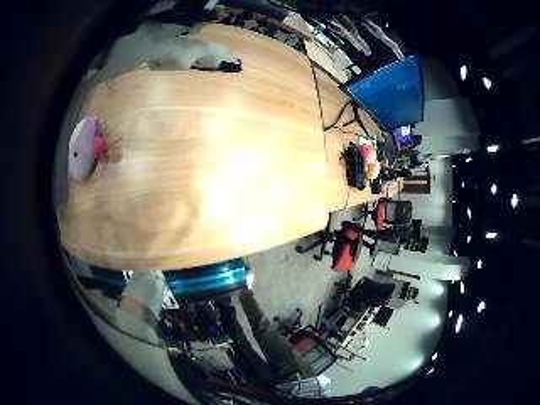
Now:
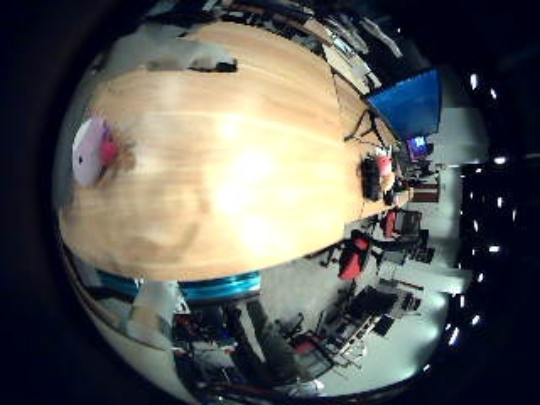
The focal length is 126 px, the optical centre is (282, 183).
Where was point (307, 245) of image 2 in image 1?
[293, 231]
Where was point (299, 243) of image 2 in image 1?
[285, 230]
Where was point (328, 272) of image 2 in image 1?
[322, 265]
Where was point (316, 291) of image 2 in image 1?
[312, 284]
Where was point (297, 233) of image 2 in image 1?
[282, 220]
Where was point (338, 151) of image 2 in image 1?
[320, 140]
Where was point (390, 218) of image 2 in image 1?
[381, 209]
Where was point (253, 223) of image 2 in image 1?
[238, 210]
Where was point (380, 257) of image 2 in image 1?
[373, 247]
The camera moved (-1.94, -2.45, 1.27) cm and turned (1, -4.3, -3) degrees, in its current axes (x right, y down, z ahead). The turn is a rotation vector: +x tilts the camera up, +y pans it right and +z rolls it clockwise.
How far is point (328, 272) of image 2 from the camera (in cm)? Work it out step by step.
In image 1: (322, 265)
Lens distortion: too large to triangulate
Estimated depth: about 141.0 cm
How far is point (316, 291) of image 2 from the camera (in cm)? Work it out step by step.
In image 1: (312, 284)
Lens distortion: too large to triangulate
Estimated depth: about 132.1 cm
